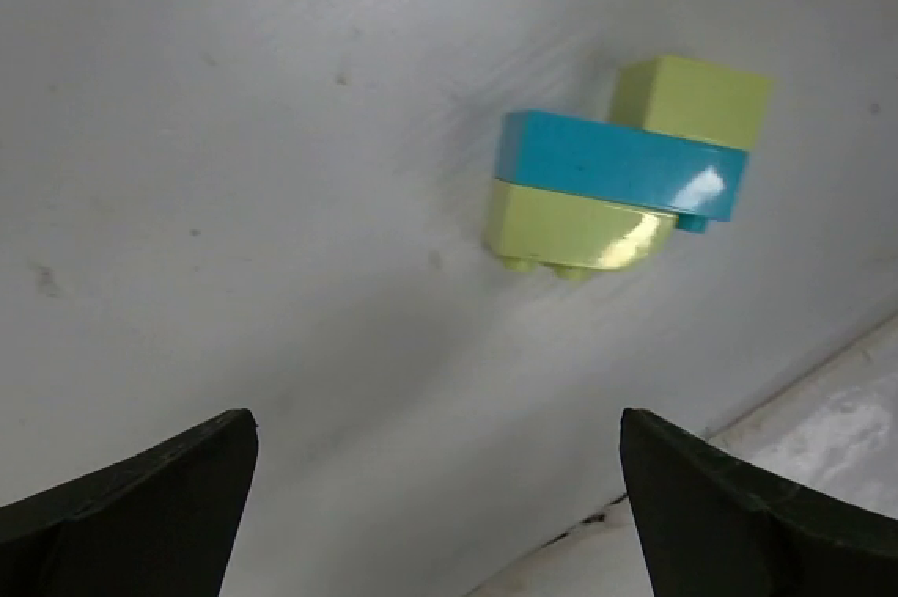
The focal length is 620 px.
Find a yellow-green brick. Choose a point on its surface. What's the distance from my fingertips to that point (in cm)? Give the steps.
Where the fingertips would meet: pixel (433, 423), depth ≈ 14.9 cm
Yellow-green brick: pixel (695, 99), depth ≈ 16.0 cm
Forward = object depth − fingertip depth = 16.0 − 14.9 = 1.1 cm
Right of the fingertips ≈ 6.8 cm
Down from the fingertips ≈ -8.4 cm
Distance = √(forward² + right² + down²) = √(1.1² + 6.8² + (-8.4)²) = 10.9 cm
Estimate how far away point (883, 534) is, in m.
0.072
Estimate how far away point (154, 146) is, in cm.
18.0
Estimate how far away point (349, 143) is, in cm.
18.5
